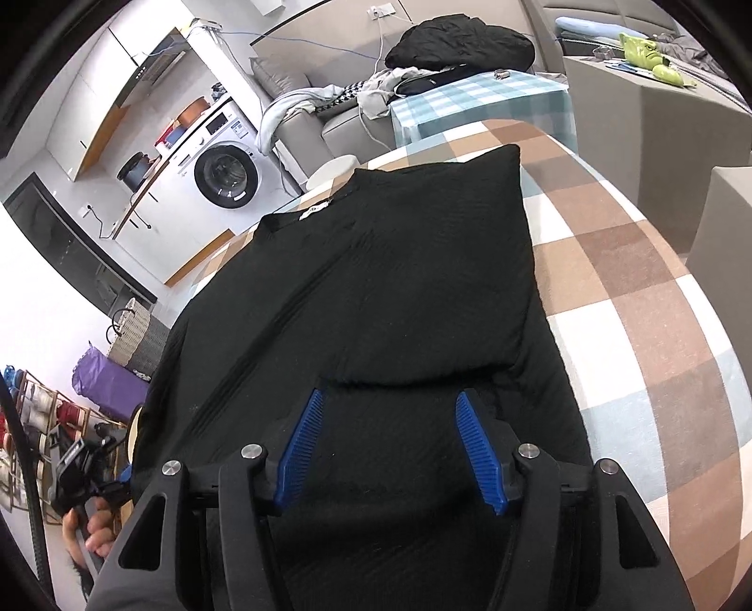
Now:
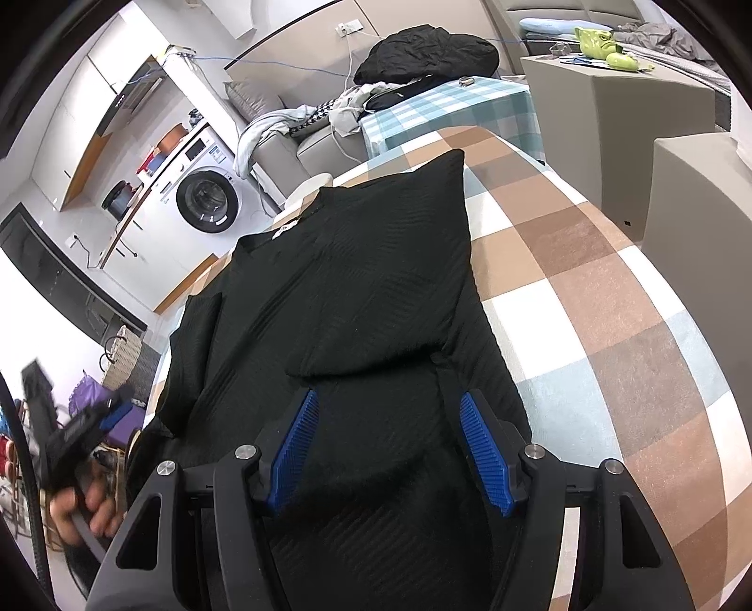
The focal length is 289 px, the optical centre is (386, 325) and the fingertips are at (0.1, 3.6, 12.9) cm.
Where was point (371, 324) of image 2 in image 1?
[423, 330]
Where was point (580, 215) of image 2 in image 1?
[640, 234]
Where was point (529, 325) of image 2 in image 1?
[594, 349]
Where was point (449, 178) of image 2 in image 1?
[508, 174]
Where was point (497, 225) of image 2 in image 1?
[557, 233]
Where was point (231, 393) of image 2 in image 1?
[248, 388]
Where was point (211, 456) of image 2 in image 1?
[223, 455]
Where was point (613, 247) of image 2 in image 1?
[671, 274]
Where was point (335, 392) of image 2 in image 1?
[376, 404]
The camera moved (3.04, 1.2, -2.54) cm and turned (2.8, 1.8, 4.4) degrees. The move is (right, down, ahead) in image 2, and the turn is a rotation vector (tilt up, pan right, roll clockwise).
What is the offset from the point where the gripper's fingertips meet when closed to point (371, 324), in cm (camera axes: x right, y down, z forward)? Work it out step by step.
In image 1: (423, 330)
Lens distortion: small
Corrected for the turn = (423, 330) rotated by (-2.8, -1.8, -4.4) degrees = (415, 342)
Disparity in x = 415 - 371 = 44 px
Pixels from centre = 415 - 386 = 29 px
Depth = (focal length × move right - pixels from centre × move ahead) / disparity = (289 × 3.04 - 29 × (-2.54)) / 44 = (878.56 - (-73.66)) / 44 = 952.22 / 44 = 21.6 cm
Right of the camera = (x - centre x) × depth / focal length = (371 - 386) × 21.6 / 289 = -1.1 cm
Down from the camera = (y - centre y) × depth / focal length = (324 - 325) × 21.6 / 289 = -0.1 cm
Offset = (right, down, depth) - fingertips = (-1.1, -0.1, 21.6) - (0.1, 3.6, 12.9) = (-1.2, -3.7, 8.7) cm
Between the fingers? no
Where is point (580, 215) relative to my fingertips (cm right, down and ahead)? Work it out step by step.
In image 1: (640, 234)
Lens distortion: too large to triangulate
Depth by eye ≈ 19.7 cm
Right of the camera ≈ 16.9 cm
Down from the camera ≈ -9.6 cm
Offset = (right, down, depth) - fingertips = (16.9, -9.6, 19.7) - (0.1, 3.6, 12.9) = (16.8, -13.2, 6.8) cm
Between the fingers? no
